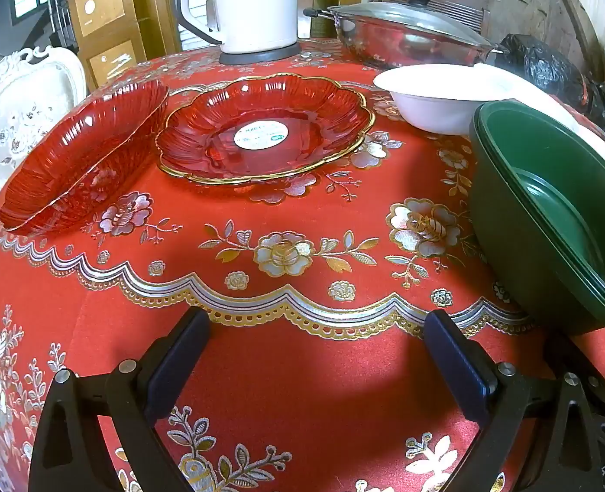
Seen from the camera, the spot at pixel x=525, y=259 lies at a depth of 8.3cm.
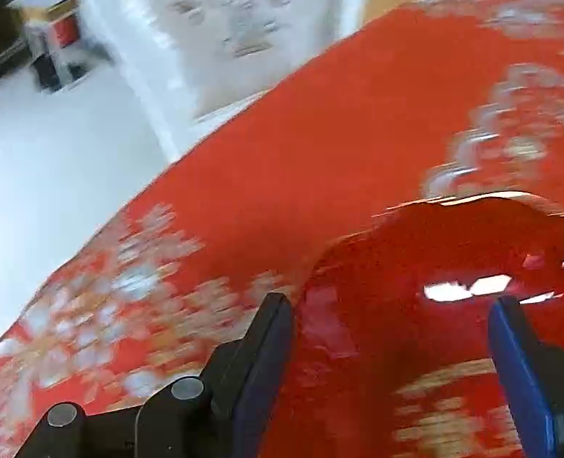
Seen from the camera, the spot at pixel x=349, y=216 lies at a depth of 26.8cm.
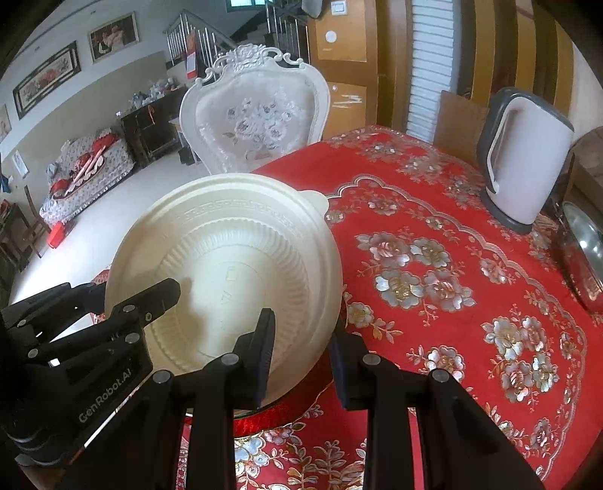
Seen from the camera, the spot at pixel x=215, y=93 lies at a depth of 54.5cm.
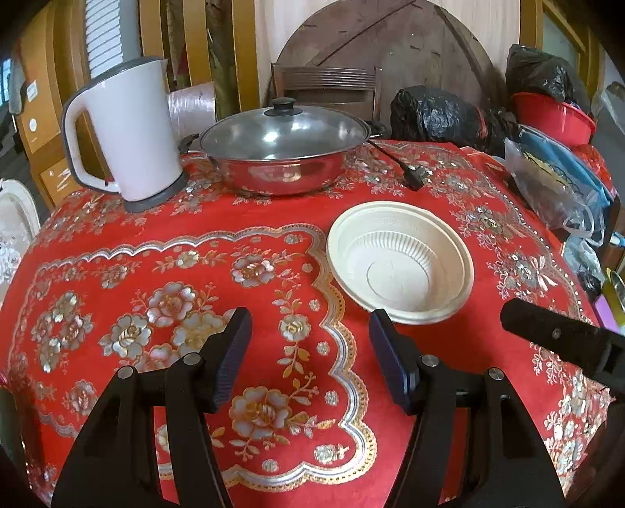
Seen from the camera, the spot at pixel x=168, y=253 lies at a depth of 26.5cm.
